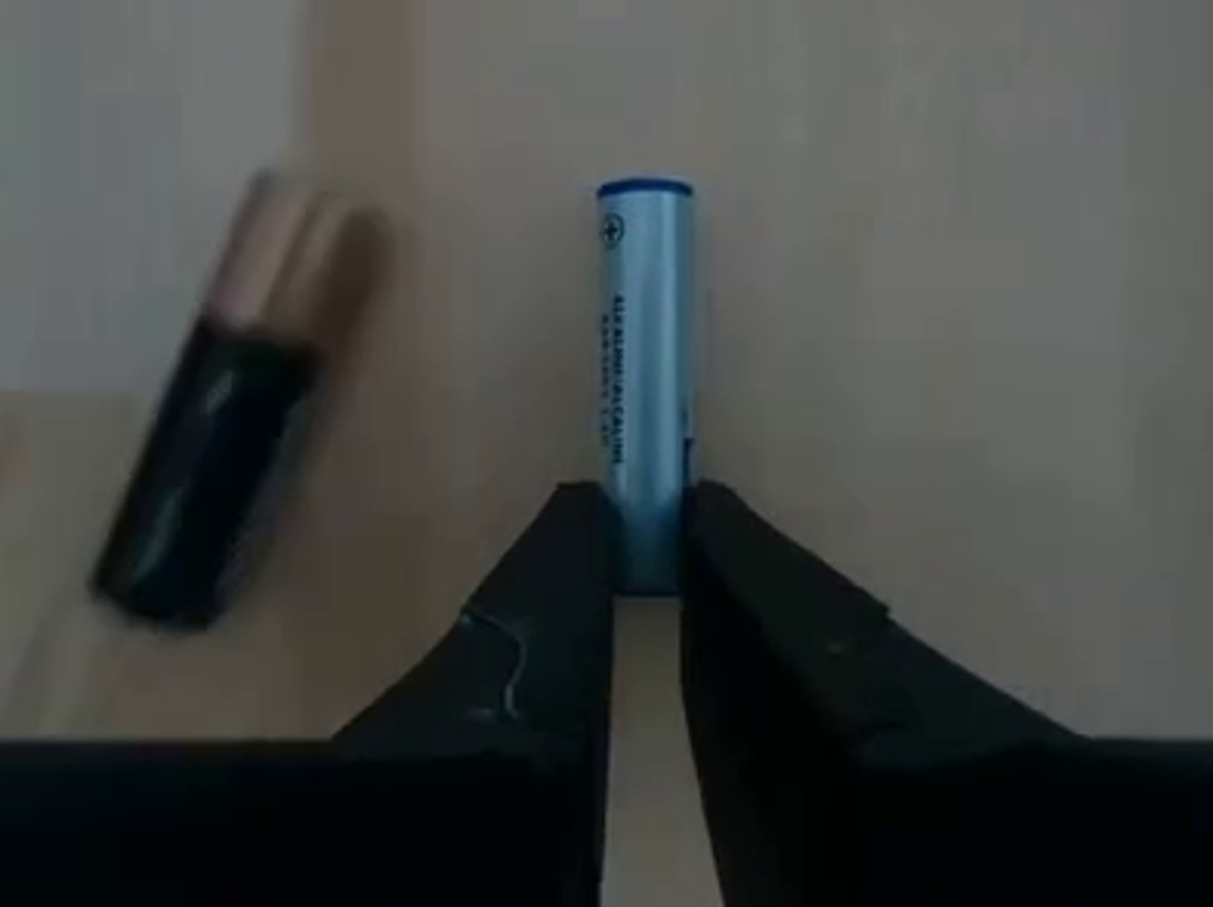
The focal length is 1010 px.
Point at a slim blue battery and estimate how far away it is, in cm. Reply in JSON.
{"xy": [643, 353], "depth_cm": 9.9}
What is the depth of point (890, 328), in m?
0.11
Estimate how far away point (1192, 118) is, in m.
0.11
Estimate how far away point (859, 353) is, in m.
0.11
